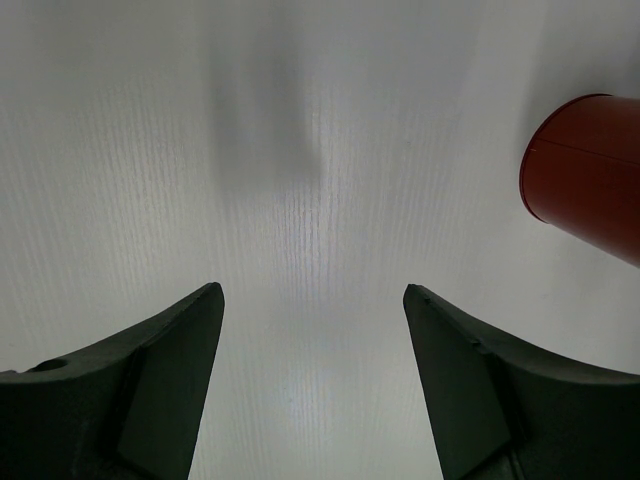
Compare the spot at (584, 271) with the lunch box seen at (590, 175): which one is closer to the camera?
Closer: the lunch box seen at (590, 175)
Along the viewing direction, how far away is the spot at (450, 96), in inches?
I'd say 8.6 in.
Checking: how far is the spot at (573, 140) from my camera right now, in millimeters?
216 mm.
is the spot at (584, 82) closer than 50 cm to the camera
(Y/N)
Y
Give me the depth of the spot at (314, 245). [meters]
It's 0.239 m away.
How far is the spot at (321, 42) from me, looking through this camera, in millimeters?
Approximately 193 mm.
